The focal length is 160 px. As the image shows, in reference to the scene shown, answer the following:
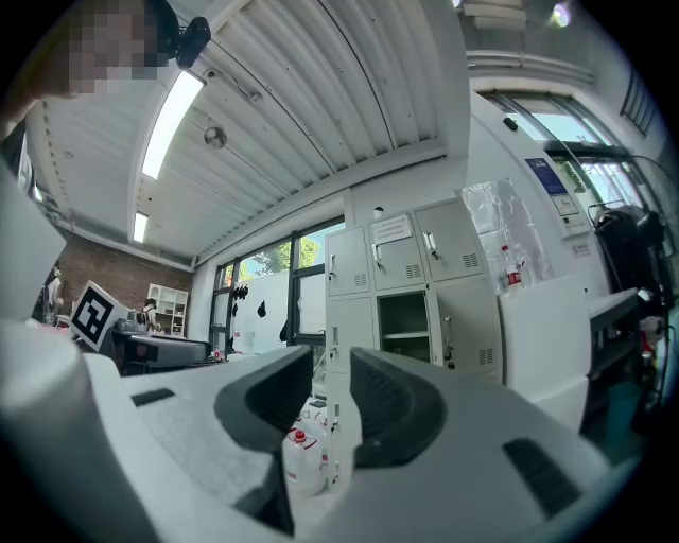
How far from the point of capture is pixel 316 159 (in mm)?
1553

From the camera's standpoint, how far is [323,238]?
2077 millimetres

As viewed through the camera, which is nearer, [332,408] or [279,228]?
[332,408]

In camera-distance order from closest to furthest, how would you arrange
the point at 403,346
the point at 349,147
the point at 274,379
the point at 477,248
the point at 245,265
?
the point at 274,379
the point at 477,248
the point at 403,346
the point at 349,147
the point at 245,265

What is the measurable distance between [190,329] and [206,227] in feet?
8.333

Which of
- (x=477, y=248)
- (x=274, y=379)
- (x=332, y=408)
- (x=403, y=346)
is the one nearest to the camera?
(x=274, y=379)

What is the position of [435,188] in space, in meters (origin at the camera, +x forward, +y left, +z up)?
(1.225, -0.929, 0.757)

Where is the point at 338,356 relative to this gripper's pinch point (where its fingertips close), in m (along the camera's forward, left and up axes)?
(0.725, -0.037, -0.425)

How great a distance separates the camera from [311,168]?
5.428ft

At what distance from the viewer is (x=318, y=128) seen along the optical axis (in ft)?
4.002

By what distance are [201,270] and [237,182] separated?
292.0 centimetres

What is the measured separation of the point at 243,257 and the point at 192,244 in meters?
1.395

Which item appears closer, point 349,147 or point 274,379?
point 274,379

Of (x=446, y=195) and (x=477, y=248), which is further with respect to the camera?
(x=446, y=195)

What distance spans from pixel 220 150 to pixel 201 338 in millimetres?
3554

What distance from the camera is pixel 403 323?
1.049 m

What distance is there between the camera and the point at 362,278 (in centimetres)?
89.7

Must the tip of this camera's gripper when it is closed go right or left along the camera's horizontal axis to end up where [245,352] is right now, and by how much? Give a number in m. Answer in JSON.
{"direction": "left", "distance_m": 0.962}

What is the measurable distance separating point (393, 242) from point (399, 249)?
0.197 ft

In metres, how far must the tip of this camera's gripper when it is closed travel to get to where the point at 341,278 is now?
0.861

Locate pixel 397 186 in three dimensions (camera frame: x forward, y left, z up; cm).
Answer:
(142.8, -63.4, 84.8)

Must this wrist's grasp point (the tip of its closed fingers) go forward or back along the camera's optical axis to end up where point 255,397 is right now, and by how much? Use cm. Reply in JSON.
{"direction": "back", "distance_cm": 5.2}

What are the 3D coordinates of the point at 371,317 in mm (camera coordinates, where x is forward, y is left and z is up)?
(811, -200, -244)

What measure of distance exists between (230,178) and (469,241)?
238.0cm

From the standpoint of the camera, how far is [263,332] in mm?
2180

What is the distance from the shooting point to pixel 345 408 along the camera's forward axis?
28.35 inches

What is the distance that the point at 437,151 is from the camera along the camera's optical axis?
3.941 ft
